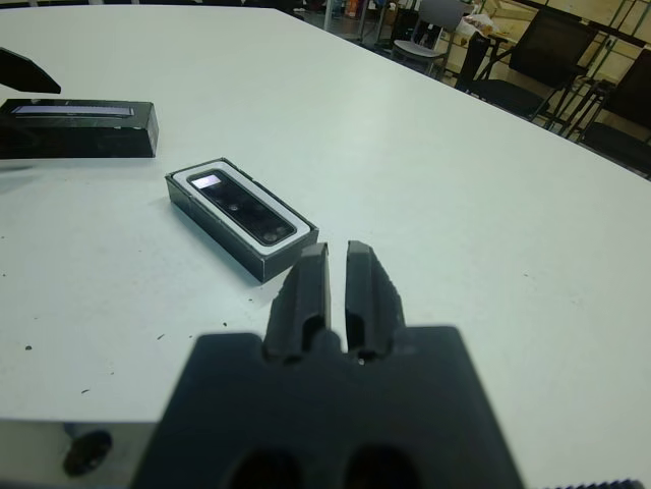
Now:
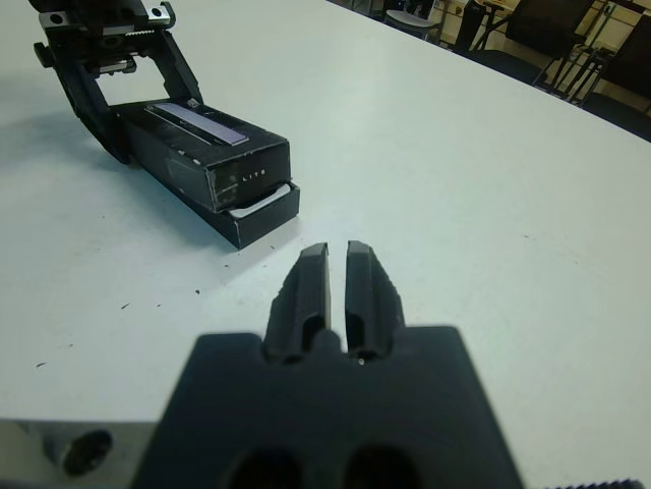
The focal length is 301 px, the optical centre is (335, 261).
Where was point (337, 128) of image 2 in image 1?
[350, 166]
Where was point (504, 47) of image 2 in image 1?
[507, 77]
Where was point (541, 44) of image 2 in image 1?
[544, 75]
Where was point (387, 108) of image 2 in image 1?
[396, 146]
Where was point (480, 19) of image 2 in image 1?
[485, 51]
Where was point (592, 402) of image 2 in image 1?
[587, 439]
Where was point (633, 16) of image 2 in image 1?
[633, 50]
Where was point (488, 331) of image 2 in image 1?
[491, 368]
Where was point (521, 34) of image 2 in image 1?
[524, 65]
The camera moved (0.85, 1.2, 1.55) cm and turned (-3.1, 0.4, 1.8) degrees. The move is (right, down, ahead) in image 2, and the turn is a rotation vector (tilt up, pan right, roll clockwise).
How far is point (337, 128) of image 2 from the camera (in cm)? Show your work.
Same point in image 1: (350, 166)
Lens distortion: small
Corrected for the turn = (350, 166) rotated by (3.1, -0.4, -1.8) degrees = (345, 147)
Parallax in y = 147 - 128 = 19 px
Pixels from centre = 147 - 261 = -114 px
Depth = (focal length · move down - pixels from centre · move ahead) / parallax = (301 · 1.2 - (-114) · 1.55) / 19 = (361.2 - (-176.7)) / 19 = 537.9 / 19 = 28.3 cm
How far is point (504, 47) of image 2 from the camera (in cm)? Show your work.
Same point in image 1: (507, 77)
Lens distortion: small
Corrected for the turn = (507, 77) rotated by (3.1, -0.4, -1.8) degrees = (504, 49)
Parallax in y = 49 - 47 = 2 px, too small to triangulate
Depth by eye ≈ 232.6 cm
